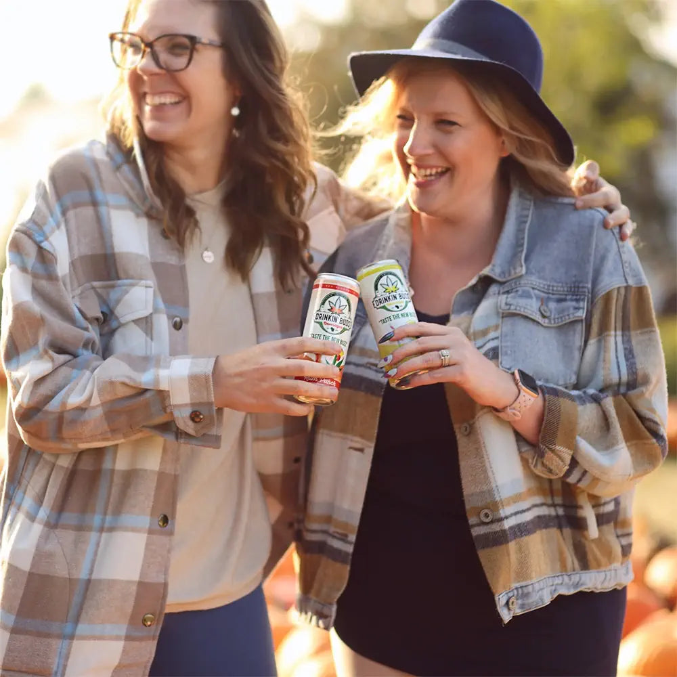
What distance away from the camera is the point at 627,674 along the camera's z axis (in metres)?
3.74

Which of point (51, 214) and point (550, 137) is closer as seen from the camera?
point (51, 214)

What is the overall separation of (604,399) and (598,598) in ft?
1.81

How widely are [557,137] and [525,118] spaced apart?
0.43 feet

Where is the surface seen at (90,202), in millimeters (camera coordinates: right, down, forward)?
(-655, -358, 2494)

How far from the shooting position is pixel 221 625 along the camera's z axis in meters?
2.66

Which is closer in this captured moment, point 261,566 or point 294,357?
point 294,357

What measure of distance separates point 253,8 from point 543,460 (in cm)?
153

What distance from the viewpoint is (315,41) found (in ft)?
48.2

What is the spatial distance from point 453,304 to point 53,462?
1.17m

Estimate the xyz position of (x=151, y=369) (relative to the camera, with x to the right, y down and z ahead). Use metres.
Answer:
(-0.46, 0.08, 2.35)

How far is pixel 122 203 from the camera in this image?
256cm

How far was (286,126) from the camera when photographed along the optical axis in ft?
9.48

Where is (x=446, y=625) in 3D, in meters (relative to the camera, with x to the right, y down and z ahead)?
(0.30, 0.78, 2.58)

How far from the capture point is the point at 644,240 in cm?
1888

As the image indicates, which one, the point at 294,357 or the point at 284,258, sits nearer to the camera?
the point at 294,357

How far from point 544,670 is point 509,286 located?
1.05m

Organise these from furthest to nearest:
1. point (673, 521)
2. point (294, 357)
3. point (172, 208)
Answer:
1. point (673, 521)
2. point (172, 208)
3. point (294, 357)

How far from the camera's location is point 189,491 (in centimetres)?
259

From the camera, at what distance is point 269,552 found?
2.85 meters

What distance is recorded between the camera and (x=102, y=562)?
2406 millimetres

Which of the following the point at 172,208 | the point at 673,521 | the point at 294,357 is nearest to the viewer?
the point at 294,357

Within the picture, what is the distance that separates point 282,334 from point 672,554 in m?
2.84
